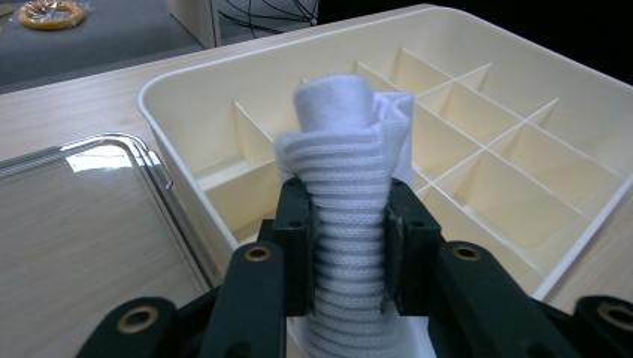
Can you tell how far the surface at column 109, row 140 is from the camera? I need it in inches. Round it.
10 in.
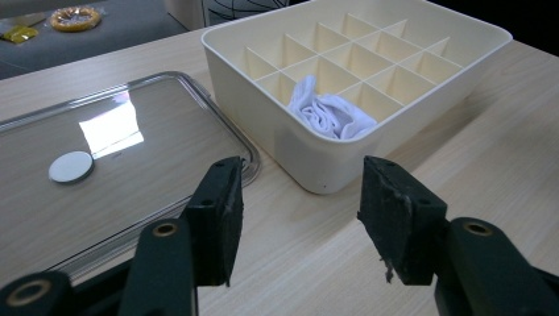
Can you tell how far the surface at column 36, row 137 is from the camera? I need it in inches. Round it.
11 in.
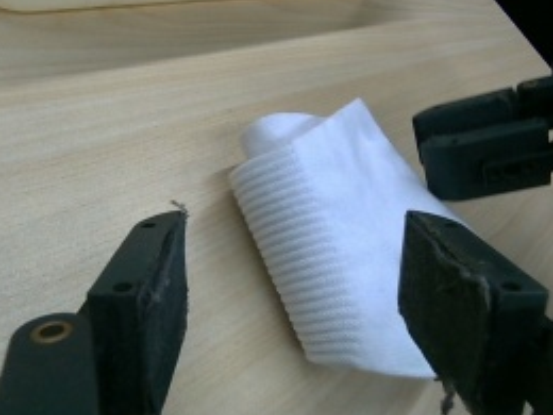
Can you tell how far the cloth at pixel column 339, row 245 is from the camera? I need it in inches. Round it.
6 in.
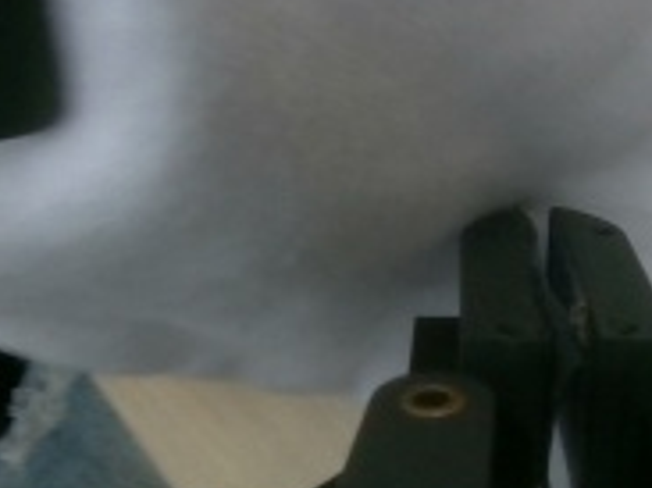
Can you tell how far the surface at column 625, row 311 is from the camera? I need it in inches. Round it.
3 in.
